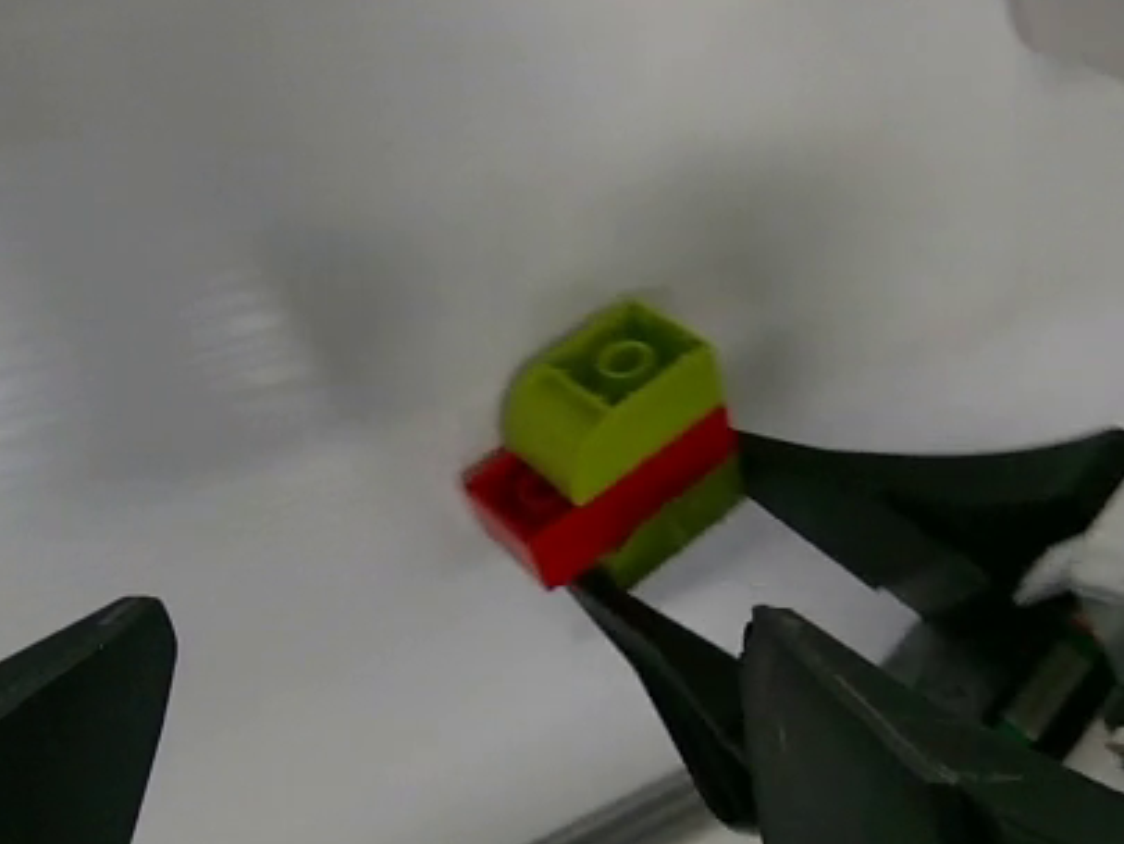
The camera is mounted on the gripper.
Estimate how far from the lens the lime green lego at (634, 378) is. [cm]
Its depth is about 26.3 cm.
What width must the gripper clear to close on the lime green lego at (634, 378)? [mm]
Around 51 mm, I'd say.
